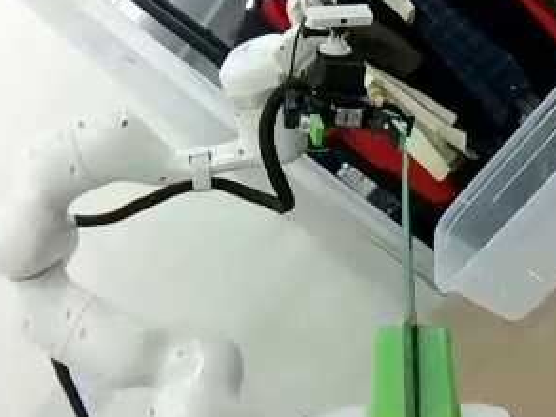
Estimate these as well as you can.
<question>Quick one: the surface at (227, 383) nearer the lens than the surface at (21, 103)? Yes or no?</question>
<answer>Yes.</answer>
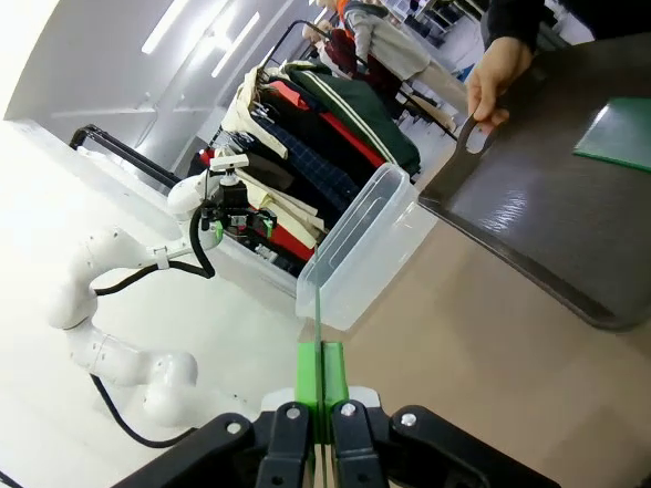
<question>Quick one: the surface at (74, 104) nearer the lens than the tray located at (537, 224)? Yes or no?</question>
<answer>No.</answer>
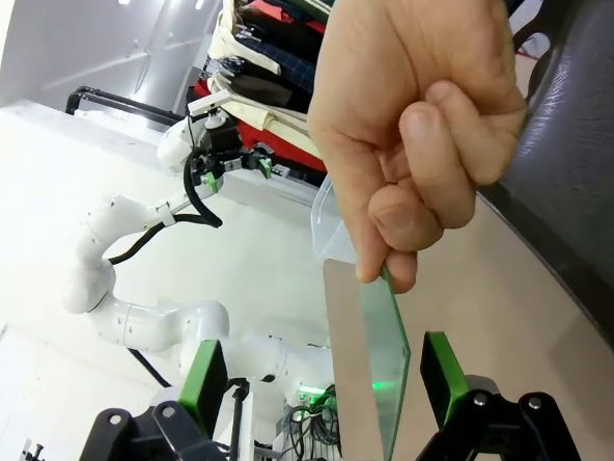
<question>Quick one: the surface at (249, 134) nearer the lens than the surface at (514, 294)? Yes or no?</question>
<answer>No.</answer>
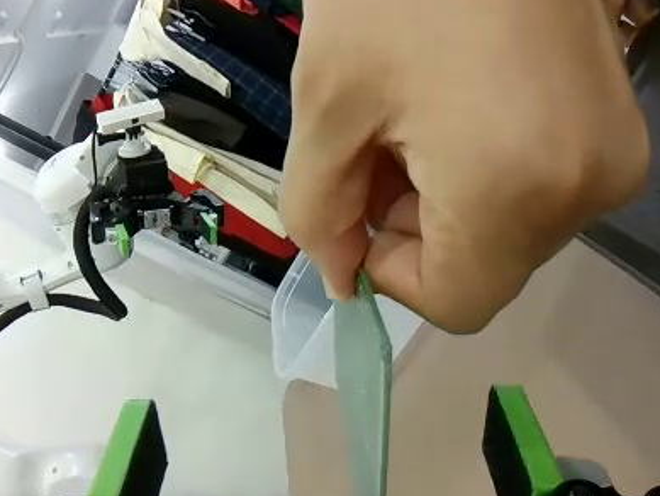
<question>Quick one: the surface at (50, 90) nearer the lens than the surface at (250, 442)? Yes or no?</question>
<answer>No.</answer>
